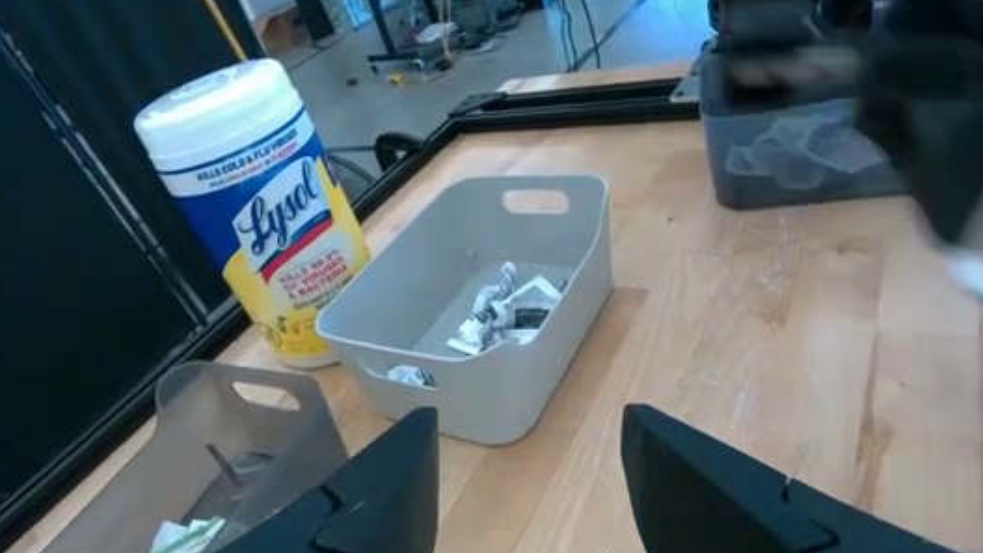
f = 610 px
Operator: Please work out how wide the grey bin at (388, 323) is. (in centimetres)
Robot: Around 21.5 centimetres, I'd say.
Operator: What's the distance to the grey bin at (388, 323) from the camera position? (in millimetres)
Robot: Looks like 437 millimetres.
